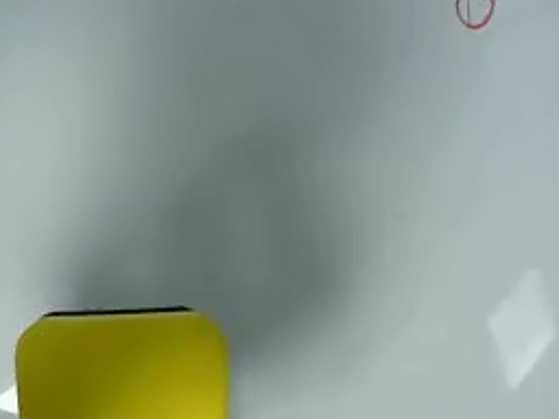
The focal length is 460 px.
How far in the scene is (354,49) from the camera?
190 millimetres

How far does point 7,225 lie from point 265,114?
0.104 meters

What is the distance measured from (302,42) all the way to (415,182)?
0.241 ft

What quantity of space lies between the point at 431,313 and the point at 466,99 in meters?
0.099

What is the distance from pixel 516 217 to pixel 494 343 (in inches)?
2.37

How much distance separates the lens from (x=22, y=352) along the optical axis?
81 mm

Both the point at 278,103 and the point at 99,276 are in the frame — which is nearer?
the point at 99,276

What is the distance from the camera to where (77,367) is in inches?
3.31

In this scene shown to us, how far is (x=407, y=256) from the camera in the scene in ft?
0.614

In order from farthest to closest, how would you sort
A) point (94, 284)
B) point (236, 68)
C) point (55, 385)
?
point (236, 68) → point (94, 284) → point (55, 385)

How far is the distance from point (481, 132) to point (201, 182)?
0.139m

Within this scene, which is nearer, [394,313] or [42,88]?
[42,88]

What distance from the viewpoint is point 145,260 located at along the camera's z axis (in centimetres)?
15.5

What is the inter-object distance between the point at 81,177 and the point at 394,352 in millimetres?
141

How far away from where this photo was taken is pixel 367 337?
17.8 centimetres

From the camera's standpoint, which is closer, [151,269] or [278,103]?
[151,269]

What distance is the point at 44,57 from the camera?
0.151 m

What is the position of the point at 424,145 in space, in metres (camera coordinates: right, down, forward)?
(0.065, -0.028, 0.195)

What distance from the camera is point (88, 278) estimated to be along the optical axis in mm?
148

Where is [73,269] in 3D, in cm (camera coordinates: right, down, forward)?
(-7.1, 2.1, 14.7)

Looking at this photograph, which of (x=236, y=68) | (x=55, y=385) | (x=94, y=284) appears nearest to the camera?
(x=55, y=385)

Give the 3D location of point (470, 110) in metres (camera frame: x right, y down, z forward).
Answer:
(0.095, -0.047, 0.207)

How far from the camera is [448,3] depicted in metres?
0.213
